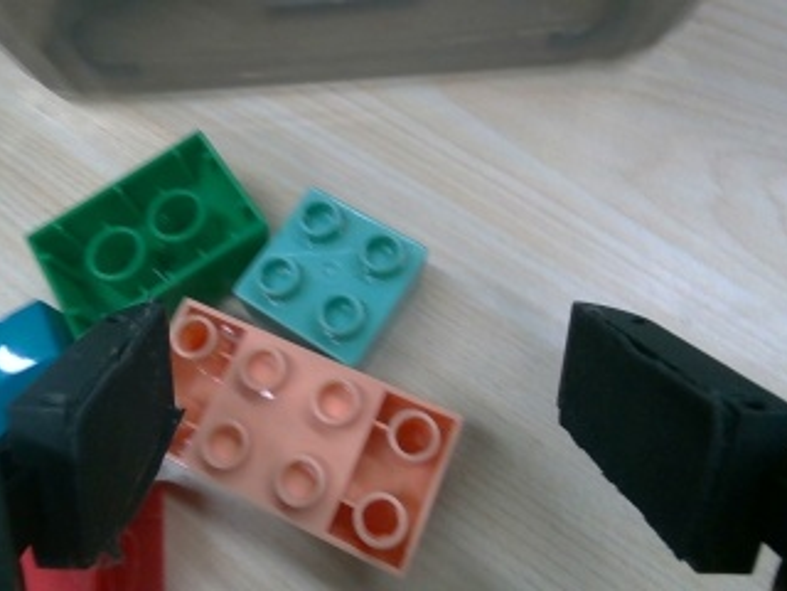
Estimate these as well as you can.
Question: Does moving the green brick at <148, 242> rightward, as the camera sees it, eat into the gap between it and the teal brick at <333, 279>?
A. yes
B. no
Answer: A

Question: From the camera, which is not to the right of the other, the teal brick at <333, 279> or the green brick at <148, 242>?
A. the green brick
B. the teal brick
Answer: A

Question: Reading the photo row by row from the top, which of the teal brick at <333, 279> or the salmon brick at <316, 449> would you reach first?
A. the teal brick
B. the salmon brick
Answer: A

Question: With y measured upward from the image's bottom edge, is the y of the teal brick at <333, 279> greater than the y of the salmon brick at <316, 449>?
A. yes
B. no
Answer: A

